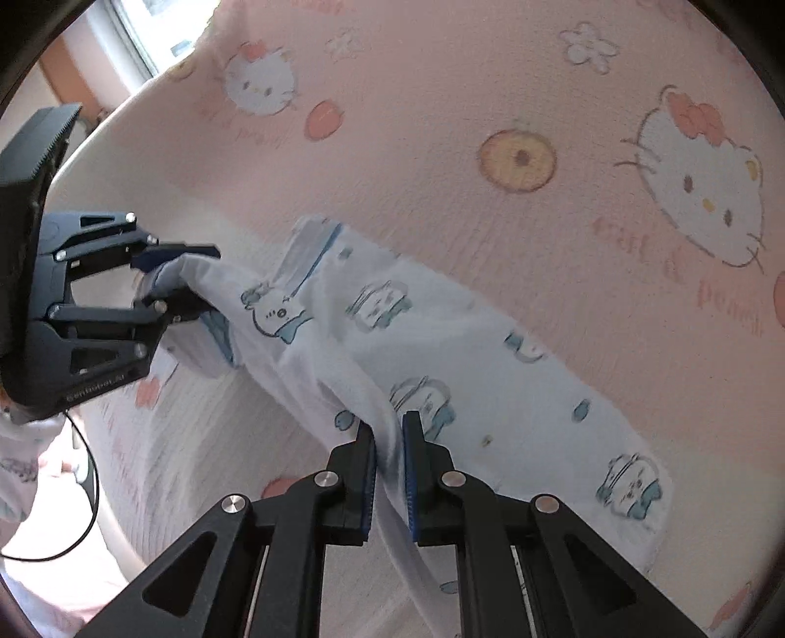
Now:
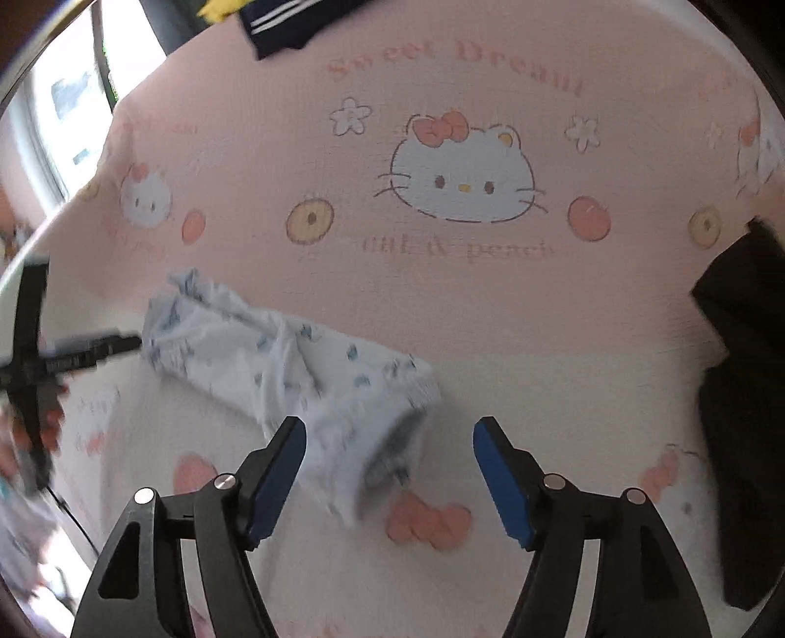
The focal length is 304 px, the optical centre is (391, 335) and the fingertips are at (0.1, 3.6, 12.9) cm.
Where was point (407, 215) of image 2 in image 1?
[650, 209]
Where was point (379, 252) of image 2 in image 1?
[613, 245]
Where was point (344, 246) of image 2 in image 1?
[568, 217]
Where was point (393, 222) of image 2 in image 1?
[633, 211]
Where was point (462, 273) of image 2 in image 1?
[691, 317]
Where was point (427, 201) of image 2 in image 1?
[673, 202]
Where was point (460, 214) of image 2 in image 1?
[699, 237]
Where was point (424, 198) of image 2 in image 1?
[670, 195]
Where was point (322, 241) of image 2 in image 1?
[535, 196]
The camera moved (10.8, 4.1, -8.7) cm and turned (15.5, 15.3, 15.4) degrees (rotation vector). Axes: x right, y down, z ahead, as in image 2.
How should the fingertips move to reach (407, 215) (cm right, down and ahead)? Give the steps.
Match in image 1: (650, 209)
Lens distortion: too large to triangulate
Depth by eye ~ 31.2 cm
Right of the camera ~ 1.7 cm
Down from the camera ~ -13.1 cm
Offset = (right, down, depth) - fingertips = (1.7, -13.1, 31.2) - (0.1, 3.6, 12.9) = (1.6, -16.7, 18.3) cm
Would closing now pinch that exact spot? no
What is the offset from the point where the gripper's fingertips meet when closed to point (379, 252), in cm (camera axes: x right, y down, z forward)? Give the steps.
Match in image 1: (613, 245)
Lens distortion: too large to triangulate
Depth by eye ~ 29.8 cm
Right of the camera ~ -1.3 cm
Down from the camera ~ -8.4 cm
Offset = (right, down, depth) - fingertips = (-1.3, -8.4, 29.8) - (0.1, 3.6, 12.9) = (-1.4, -12.0, 16.9) cm
Would closing now pinch that exact spot? no
